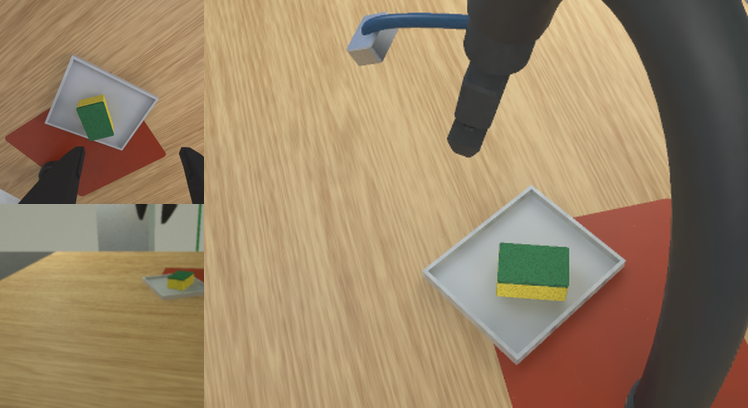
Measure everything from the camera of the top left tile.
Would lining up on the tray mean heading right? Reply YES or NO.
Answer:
NO.
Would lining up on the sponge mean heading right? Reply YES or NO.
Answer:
NO.
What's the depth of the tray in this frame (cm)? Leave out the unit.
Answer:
34.4
